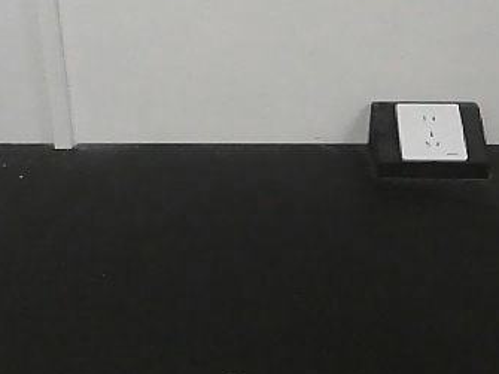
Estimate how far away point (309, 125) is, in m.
1.04
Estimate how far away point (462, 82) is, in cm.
100.7
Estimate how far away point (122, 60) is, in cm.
100.0
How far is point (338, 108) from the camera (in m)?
1.03
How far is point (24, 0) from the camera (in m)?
0.97
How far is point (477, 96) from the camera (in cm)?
101.7
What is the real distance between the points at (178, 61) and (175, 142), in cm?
12.4
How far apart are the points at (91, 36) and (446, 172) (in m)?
0.50
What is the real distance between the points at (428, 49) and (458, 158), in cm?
15.1
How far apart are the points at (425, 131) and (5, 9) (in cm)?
58.2
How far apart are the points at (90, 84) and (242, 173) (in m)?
0.24
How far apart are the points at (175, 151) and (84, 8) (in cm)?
23.2
